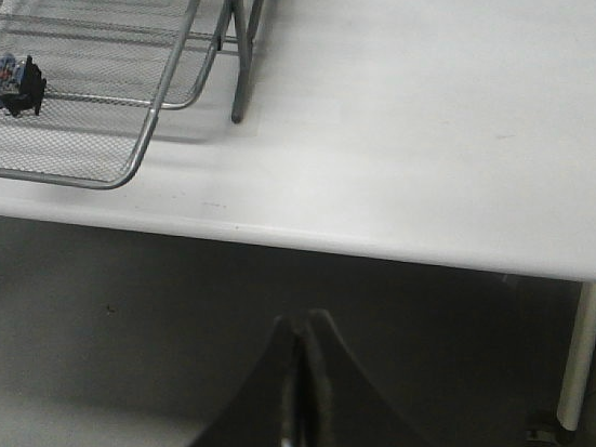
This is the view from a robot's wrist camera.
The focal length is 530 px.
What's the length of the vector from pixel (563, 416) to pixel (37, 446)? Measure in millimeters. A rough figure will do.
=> distance from pixel (563, 416) to pixel (37, 446) is roughly 1007 millimeters
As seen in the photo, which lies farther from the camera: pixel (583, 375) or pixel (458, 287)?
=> Of the two, pixel (583, 375) and pixel (458, 287), the farther is pixel (458, 287).
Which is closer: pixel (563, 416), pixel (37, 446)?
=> Comparing pixel (563, 416) with pixel (37, 446), the nearer to the camera is pixel (563, 416).
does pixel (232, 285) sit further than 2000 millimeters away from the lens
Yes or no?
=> No
